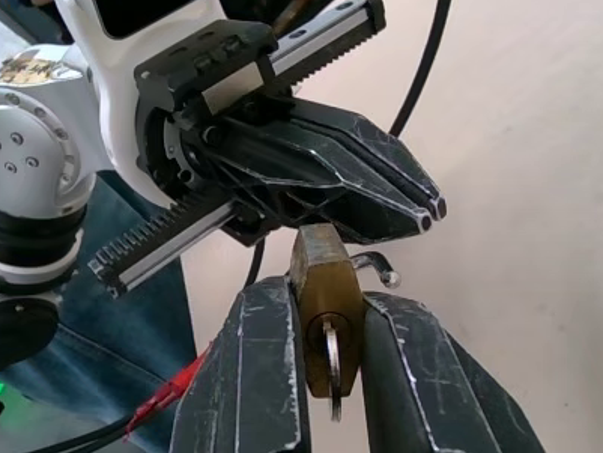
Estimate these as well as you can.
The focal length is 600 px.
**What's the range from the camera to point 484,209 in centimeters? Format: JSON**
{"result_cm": 27.9}

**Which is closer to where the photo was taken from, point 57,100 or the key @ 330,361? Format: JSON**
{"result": "key @ 330,361"}

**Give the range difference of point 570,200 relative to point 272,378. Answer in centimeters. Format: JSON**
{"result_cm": 18.3}

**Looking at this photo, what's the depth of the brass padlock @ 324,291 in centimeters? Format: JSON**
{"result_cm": 8.9}

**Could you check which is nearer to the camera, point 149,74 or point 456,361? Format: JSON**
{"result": "point 456,361"}

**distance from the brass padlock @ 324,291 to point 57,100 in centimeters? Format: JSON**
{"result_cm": 19.1}

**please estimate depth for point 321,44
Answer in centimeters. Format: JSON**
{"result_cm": 17.8}

